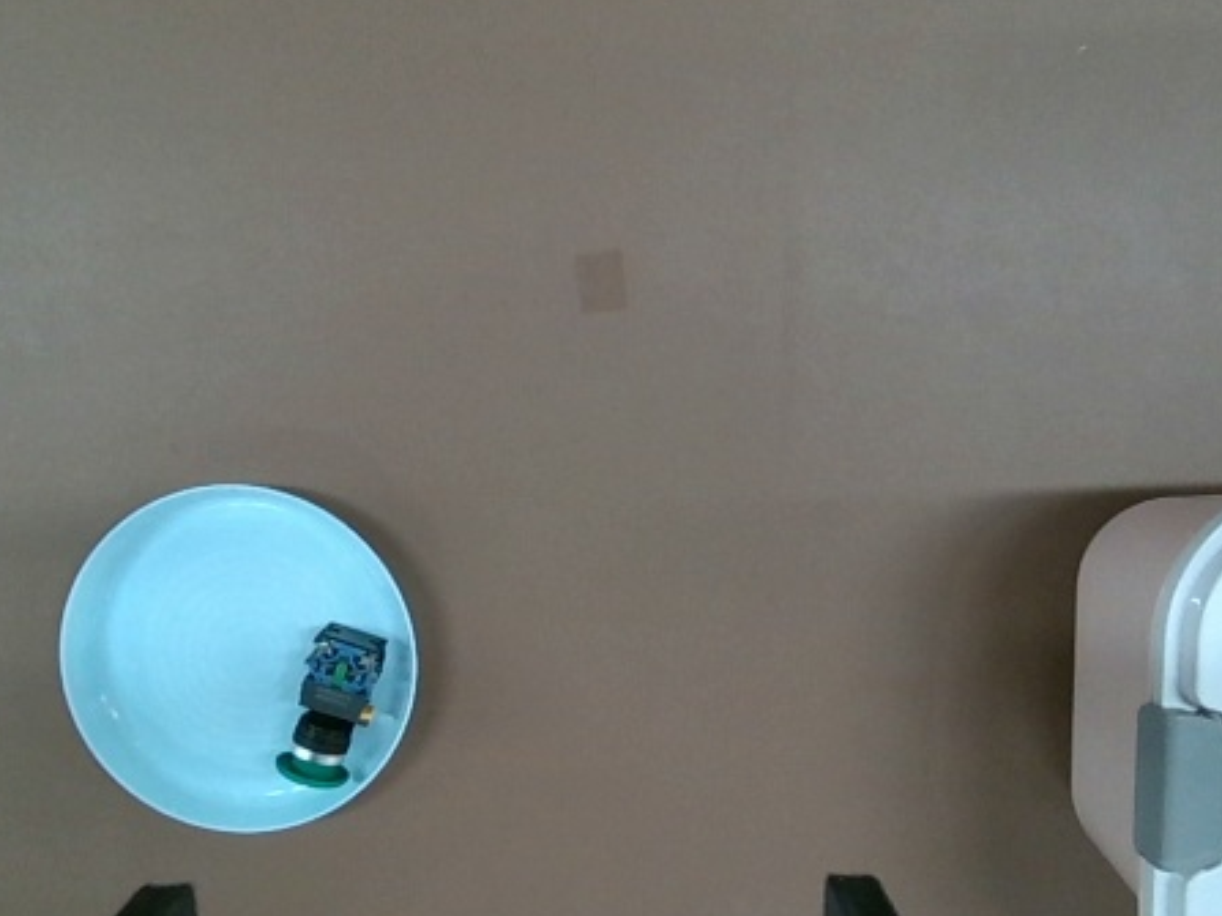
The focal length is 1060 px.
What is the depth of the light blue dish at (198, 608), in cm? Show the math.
Real size ≈ 18.5 cm
Edges: (61, 657), (416, 657)
Size in the image = 416 - 61 = 355 px
Depth = focal length × real size / size in the image = 1060 × 18.5 / 355 = 55.2 cm
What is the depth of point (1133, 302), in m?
0.537
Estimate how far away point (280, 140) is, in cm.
53.1
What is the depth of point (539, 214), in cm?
53.4
